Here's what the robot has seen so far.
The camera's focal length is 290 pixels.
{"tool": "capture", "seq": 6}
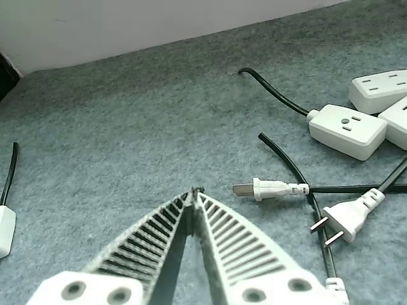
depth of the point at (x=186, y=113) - 319 millimeters
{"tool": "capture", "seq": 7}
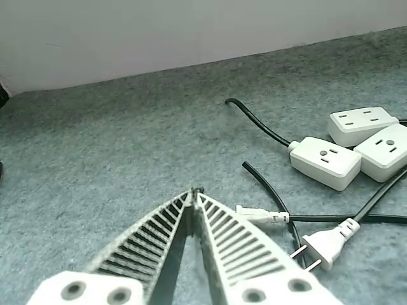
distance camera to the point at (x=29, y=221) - 289 millimeters
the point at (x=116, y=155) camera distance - 333 millimeters
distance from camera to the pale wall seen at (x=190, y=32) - 421 millimeters
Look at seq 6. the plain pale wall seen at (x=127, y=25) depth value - 440 millimeters
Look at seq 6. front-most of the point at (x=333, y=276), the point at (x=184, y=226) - the point at (x=184, y=226)
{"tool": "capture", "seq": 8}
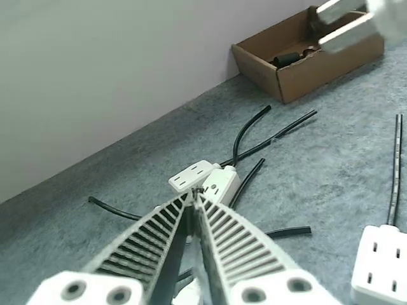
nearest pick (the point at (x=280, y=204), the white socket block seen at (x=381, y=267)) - the white socket block seen at (x=381, y=267)
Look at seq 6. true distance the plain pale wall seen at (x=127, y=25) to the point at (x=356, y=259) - 425 millimeters
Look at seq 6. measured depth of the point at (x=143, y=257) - 85 millimeters
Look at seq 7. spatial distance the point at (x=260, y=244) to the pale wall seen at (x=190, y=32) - 387 millimeters
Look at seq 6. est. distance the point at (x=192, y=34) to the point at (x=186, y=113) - 180 millimeters
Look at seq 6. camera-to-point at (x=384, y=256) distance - 168 millimeters
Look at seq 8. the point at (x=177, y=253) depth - 100 millimeters
